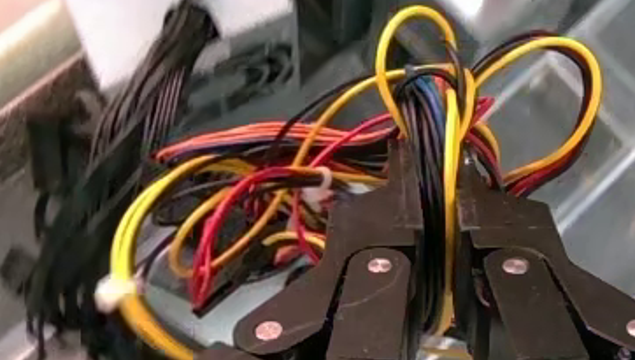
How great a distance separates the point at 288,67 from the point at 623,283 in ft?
0.779

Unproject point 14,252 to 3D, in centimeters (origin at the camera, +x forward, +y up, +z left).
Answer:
(41.6, -3.8, 15.8)

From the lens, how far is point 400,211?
0.134 m

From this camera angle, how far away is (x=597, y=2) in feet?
1.490

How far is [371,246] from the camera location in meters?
0.124

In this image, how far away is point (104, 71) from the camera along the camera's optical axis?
0.992 feet

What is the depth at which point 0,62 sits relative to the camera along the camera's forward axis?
0.376 metres

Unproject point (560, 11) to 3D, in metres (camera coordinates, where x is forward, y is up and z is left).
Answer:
(0.382, 0.087, -0.125)

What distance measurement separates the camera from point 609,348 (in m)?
0.098

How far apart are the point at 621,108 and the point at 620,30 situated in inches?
2.08

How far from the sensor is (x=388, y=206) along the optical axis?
0.136 m

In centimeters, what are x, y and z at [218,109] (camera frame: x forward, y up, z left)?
(37.6, 3.4, 4.7)

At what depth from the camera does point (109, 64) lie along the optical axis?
0.303 meters

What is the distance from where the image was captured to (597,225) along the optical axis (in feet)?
1.464
